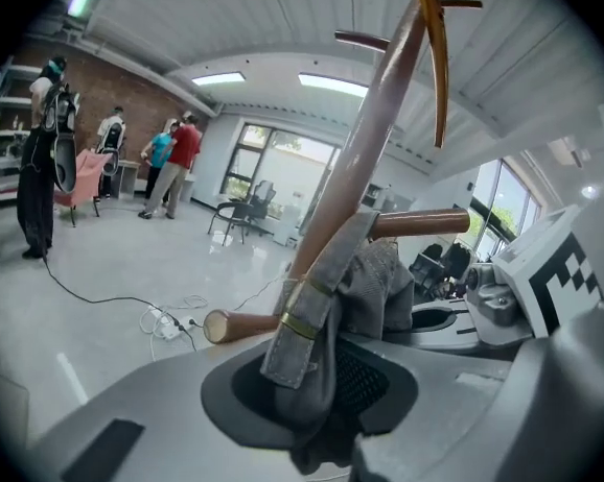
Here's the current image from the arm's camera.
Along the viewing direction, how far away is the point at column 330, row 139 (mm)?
Around 3176 mm
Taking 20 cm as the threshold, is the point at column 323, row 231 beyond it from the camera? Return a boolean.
False
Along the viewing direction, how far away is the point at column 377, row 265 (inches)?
Around 4.1 in
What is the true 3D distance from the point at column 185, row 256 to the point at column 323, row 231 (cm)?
Around 203.1 cm
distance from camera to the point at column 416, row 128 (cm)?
Around 195.2 cm
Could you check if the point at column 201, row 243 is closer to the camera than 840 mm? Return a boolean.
False
